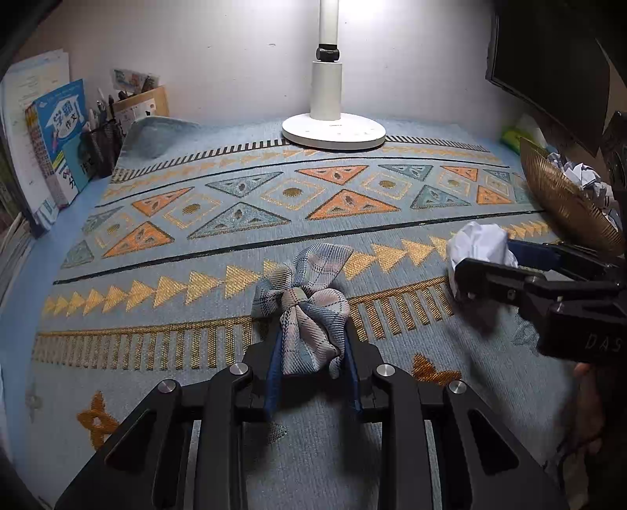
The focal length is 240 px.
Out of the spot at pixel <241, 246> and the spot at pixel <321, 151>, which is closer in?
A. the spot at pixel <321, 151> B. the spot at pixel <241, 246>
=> B
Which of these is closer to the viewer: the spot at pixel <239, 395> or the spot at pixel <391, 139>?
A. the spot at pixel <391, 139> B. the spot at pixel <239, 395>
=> B
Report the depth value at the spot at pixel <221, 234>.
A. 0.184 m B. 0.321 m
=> A
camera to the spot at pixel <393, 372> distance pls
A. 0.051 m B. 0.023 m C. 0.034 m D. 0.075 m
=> D
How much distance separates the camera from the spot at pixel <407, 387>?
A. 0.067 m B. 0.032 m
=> A
